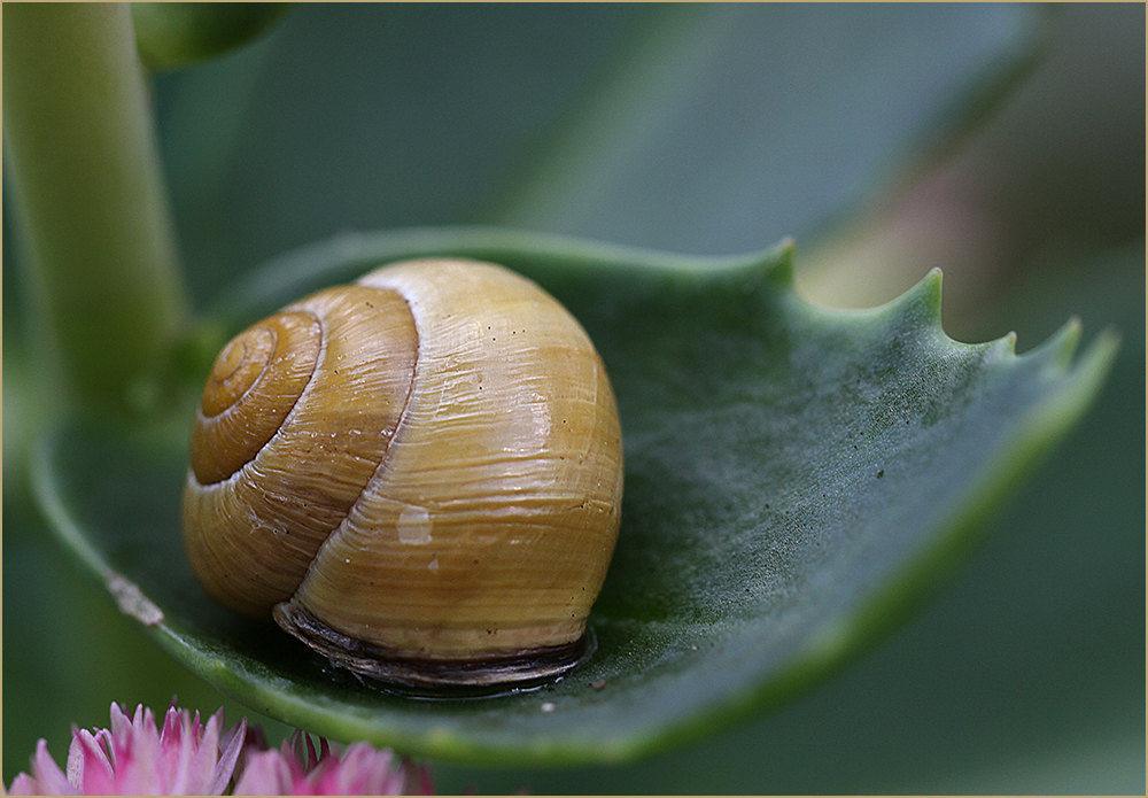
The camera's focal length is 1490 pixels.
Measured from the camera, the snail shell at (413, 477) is 7 centimeters away.
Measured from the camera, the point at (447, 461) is 7 centimeters away.
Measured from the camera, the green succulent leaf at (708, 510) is 7 centimeters away.
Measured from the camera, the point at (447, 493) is 7 centimeters away.
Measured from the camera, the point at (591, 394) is 7 centimeters away.
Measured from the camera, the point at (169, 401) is 9 centimeters away.
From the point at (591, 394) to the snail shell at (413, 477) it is 1 centimeter.
